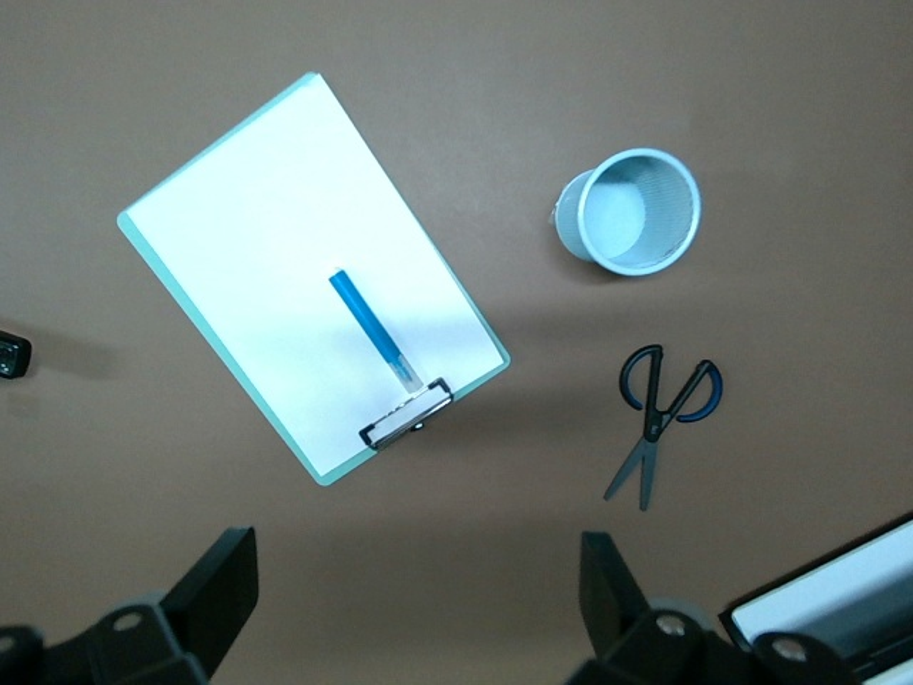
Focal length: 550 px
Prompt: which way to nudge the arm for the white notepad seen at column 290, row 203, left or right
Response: left

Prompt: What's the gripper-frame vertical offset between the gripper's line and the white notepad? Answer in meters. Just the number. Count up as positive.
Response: 0.146

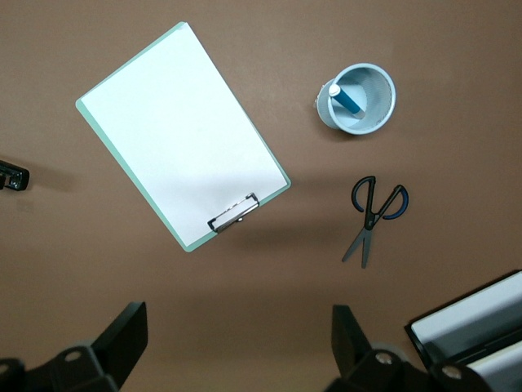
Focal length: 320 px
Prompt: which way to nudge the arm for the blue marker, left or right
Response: right

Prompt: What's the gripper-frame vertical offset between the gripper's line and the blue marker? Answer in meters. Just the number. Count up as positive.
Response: 0.164

